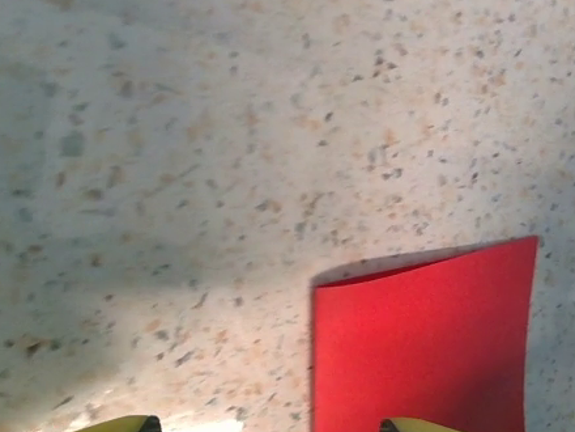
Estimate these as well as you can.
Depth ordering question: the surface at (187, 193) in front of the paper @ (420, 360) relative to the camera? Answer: yes
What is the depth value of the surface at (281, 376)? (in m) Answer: 0.126 metres
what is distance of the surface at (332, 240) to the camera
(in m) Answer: 0.129 metres
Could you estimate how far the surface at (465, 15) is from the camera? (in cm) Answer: 14.1 centimetres
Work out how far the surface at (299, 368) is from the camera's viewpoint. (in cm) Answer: 12.9 centimetres
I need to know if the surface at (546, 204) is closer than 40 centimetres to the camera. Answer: yes
